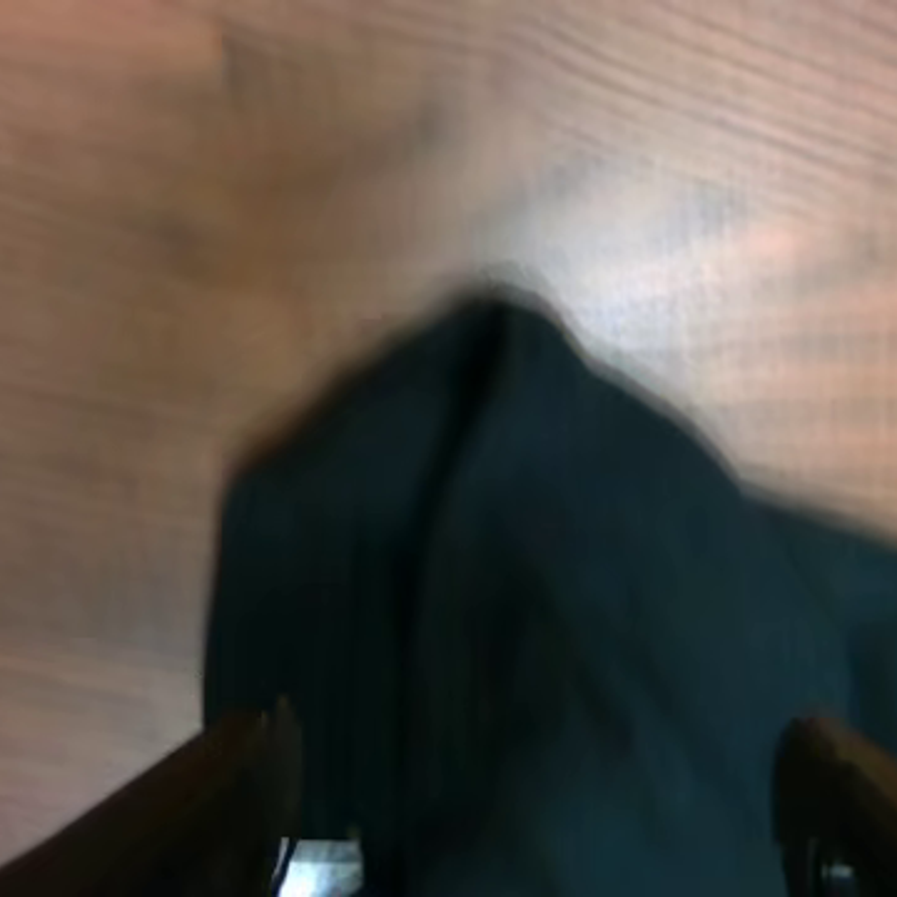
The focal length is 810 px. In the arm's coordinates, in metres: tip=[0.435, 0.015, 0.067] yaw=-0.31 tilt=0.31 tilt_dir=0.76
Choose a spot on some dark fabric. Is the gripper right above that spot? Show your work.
Dark fabric: pixel (549, 624)
Where the gripper would land: (484, 556)
Offset right in the picture ≈ 0.013 m
Offset up in the picture ≈ -0.015 m
Picture right, in the arm's axes = (cos(yaw), sin(yaw)) = (cos(-0.31), sin(-0.31)) = (0.952, -0.305)
Picture up, in the arm's axes = (-sin(yaw), cos(yaw)) = (0.305, 0.952)
Move = offset right * picture right + offset up * picture up = 0.013 * (0.952, -0.305) + (-0.015) * (0.305, 0.952) = (0.008, -0.018) m
Target = tip + move = (0.435, 0.015) + (0.008, -0.018) = (0.443, -0.003) m
Distance to move = sqrt(0.008^2 + (-0.018)^2) = 0.01970 m
Lined up (within 0.02 m)? 0.01970 < 0.02, so yes
